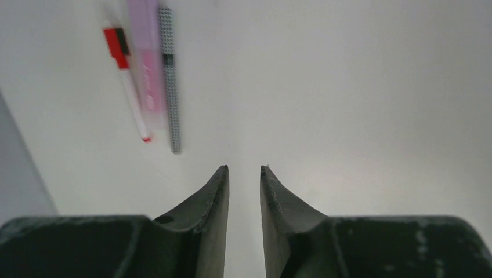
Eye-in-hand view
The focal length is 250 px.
To be level with the black-and-white houndstooth pen, the gripper must still advance 13 cm.
With the gripper as reference, the black-and-white houndstooth pen sits to the left.
